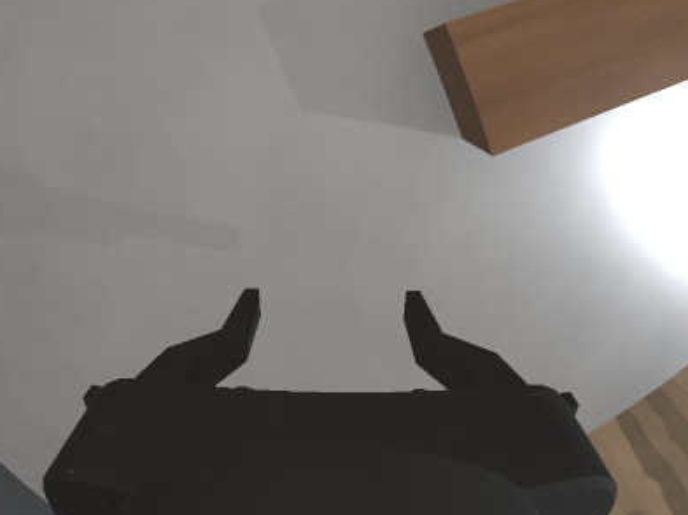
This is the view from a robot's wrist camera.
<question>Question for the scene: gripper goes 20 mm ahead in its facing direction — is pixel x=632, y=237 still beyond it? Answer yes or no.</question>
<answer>Yes</answer>
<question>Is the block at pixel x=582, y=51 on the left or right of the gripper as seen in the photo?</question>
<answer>Right</answer>
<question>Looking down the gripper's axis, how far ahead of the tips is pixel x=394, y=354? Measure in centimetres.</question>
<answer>4.0 cm</answer>
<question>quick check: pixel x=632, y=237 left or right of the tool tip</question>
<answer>Right</answer>
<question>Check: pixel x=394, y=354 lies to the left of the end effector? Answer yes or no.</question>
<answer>No</answer>
